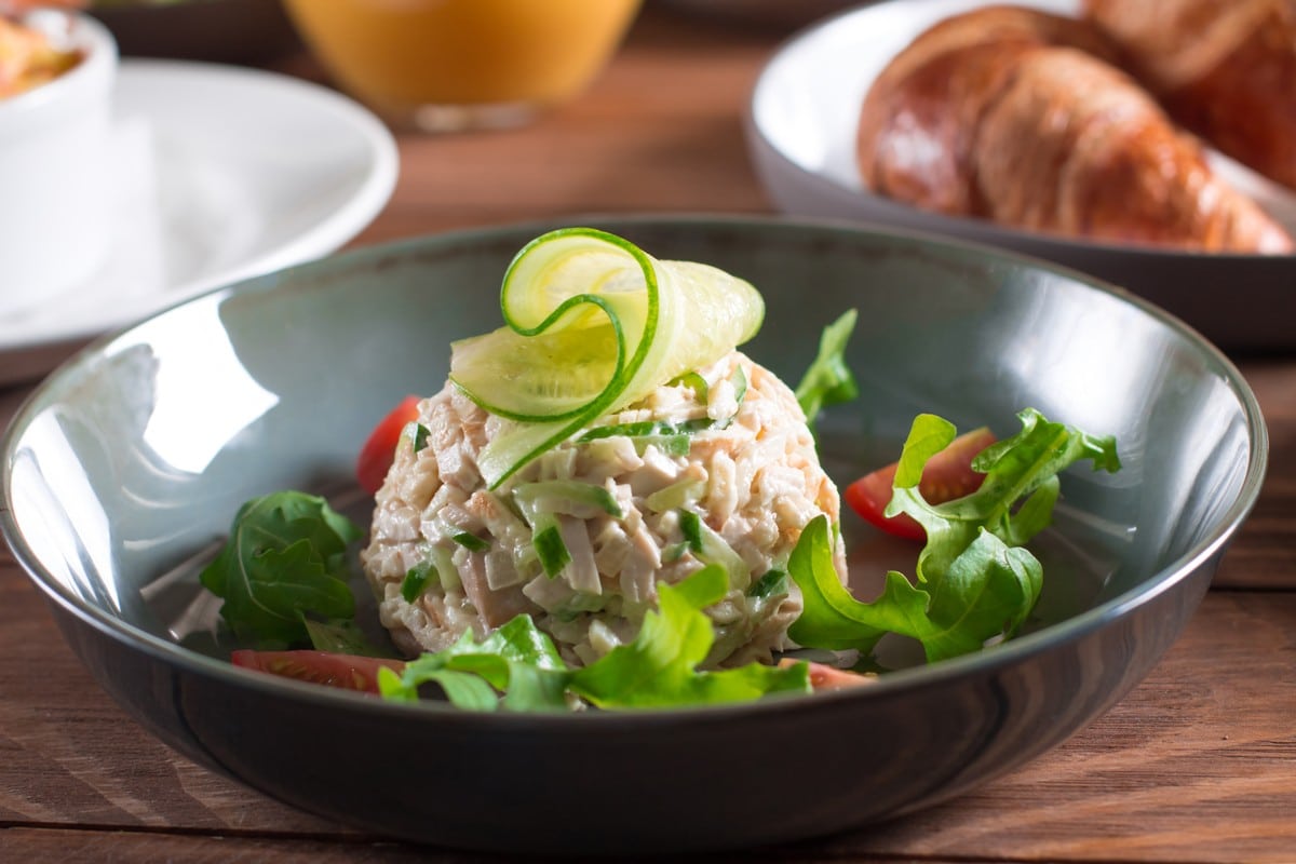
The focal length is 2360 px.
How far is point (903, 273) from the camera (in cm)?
53.4
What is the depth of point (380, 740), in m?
0.362
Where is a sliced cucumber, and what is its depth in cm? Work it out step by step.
Location: (592, 337)
Edges: (471, 396), (743, 280)
Size in pixels = √((743 - 471)² + (396 - 280)²) = 296 px
Physical size ≈ 5.3 cm
Distance = focal length · physical size / size in pixels = 2360 · 5.3 / 296 = 42.3 cm
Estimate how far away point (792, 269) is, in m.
0.542
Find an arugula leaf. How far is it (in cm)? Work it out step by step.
Location: (608, 674)
Edges: (378, 682), (802, 666)
Size in pixels = √((802 - 378)² + (682 - 666)²) = 424 px
Physical size ≈ 6.9 cm
Distance = focal length · physical size / size in pixels = 2360 · 6.9 / 424 = 38.4 cm
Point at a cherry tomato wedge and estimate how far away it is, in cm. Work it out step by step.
Location: (319, 667)
Edges: (229, 658), (397, 674)
Size in pixels = √((397 - 229)² + (674 - 658)²) = 169 px
Physical size ≈ 3.0 cm
Distance = focal length · physical size / size in pixels = 2360 · 3.0 / 169 = 41.9 cm
